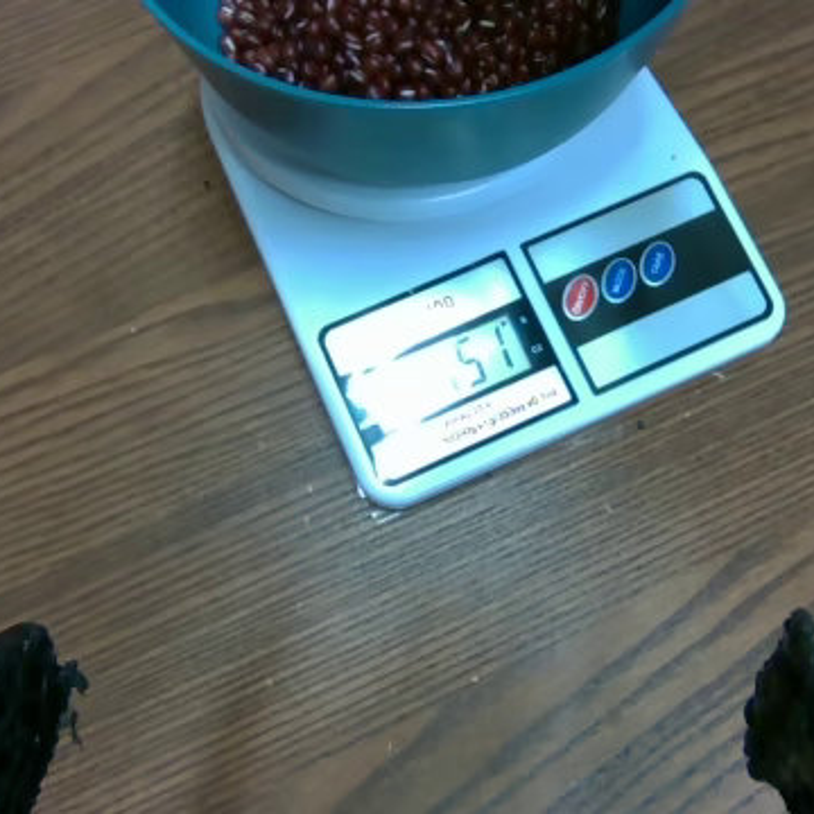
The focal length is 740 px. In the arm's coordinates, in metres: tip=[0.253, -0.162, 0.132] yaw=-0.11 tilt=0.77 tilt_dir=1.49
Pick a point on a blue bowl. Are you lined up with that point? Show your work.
Blue bowl: at (453, 139)
Where the gripper would land if lowered straight down: (433, 655)
Gap right in the image ≈ 0.006 m
Gap up in the image ≈ 0.121 m
Image right, in the arm's axes = (cos(yaw), sin(yaw)) = (cos(-0.11), sin(-0.11)) = (0.994, -0.110)
Image up, in the arm's axes = (-sin(yaw), cos(yaw)) = (0.110, 0.994)
Move = gap right · image right + gap up · image up = 0.006 · (0.994, -0.110) + 0.121 · (0.110, 0.994) = (0.019, 0.120) m
Target = tip + move = (0.253, -0.162) + (0.019, 0.120) = (0.272, -0.042) m
Length of the move = √(0.019² + 0.120²) = 0.121 m
Lined up (within 0.02 m)? 0.121 ≥ 0.02, so no
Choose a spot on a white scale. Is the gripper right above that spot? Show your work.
White scale: at (507, 301)
Where the gripper would land if lowered straight down: (433, 655)
Gap right in the image ≈ 0.024 m
Gap up in the image ≈ 0.109 m
Image right, in the arm's axes = (cos(yaw), sin(yaw)) = (cos(-0.11), sin(-0.11)) = (0.994, -0.110)
Image up, in the arm's axes = (-sin(yaw), cos(yaw)) = (0.110, 0.994)
Move = gap right · image right + gap up · image up = 0.024 · (0.994, -0.110) + 0.109 · (0.110, 0.994) = (0.036, 0.106) m
Target = tip + move = (0.253, -0.162) + (0.036, 0.106) = (0.289, -0.056) m
Length of the move = √(0.036² + 0.106²) = 0.112 m
Lined up (within 0.02 m)? 0.112 ≥ 0.02, so no
